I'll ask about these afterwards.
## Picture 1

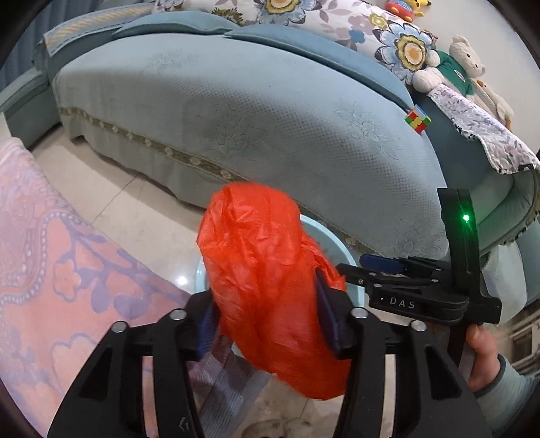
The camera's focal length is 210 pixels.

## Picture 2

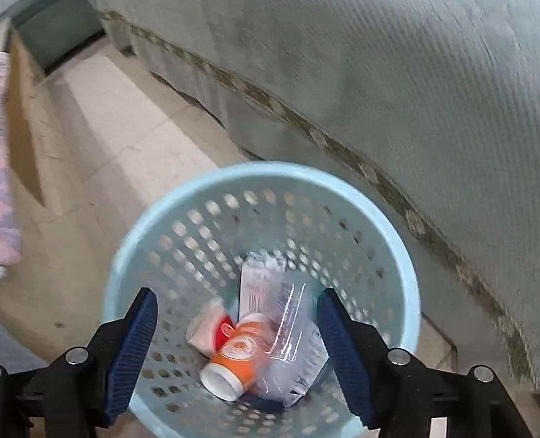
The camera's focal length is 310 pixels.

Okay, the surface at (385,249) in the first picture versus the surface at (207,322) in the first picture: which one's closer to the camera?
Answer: the surface at (207,322) in the first picture
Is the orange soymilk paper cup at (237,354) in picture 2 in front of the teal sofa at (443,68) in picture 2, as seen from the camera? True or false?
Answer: false
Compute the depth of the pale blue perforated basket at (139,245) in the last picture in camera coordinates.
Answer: 28.4 centimetres
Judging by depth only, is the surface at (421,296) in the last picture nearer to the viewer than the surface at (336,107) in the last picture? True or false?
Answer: false
